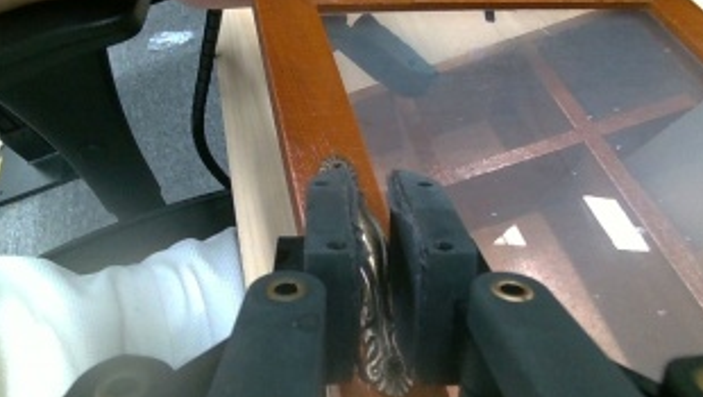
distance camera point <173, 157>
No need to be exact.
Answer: About 51 inches from the camera.
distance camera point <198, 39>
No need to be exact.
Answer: About 60 inches from the camera.
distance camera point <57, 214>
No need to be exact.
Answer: About 50 inches from the camera.
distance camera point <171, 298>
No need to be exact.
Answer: About 14 inches from the camera.
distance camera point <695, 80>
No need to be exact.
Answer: About 8 inches from the camera.
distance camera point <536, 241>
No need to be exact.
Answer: About 6 inches from the camera.
